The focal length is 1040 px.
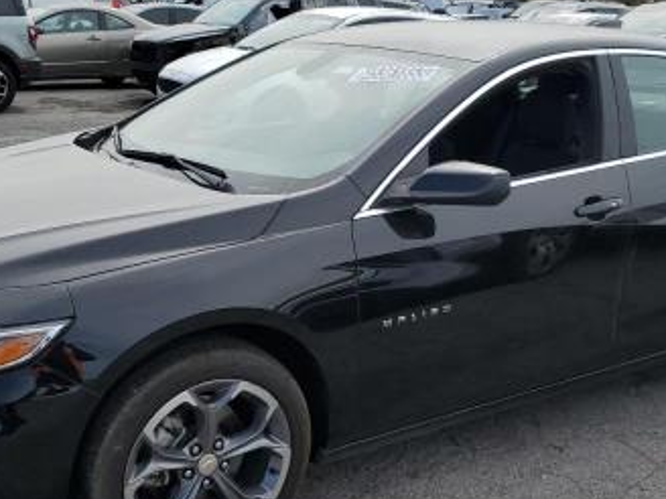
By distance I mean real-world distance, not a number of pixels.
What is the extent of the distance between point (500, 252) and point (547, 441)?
0.98 meters

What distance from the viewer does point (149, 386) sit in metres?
2.90

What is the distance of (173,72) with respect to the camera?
1298cm

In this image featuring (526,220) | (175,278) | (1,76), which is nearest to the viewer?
(175,278)

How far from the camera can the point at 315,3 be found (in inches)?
694

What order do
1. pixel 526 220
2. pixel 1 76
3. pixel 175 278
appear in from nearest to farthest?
pixel 175 278, pixel 526 220, pixel 1 76

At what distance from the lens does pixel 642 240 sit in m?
3.99

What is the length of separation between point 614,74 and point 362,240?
1.41 m

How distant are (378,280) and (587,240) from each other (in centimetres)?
95

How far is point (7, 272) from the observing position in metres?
2.86

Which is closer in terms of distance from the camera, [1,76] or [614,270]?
[614,270]

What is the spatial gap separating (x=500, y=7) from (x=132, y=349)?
1480 inches

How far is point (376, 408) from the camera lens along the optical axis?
11.2 ft

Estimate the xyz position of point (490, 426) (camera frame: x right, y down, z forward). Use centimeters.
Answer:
(64, 73, 424)

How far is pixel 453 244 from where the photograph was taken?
3442mm

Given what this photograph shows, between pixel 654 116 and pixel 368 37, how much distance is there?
3.94ft

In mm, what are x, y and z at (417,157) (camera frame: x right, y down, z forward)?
(279, -304, 3465)

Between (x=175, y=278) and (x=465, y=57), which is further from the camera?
(x=465, y=57)

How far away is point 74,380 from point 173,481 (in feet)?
1.68

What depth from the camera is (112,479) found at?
9.49 ft

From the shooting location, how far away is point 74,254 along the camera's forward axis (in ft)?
9.64

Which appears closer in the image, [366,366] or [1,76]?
[366,366]

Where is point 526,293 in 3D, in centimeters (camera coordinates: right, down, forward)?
(68, 15, 366)
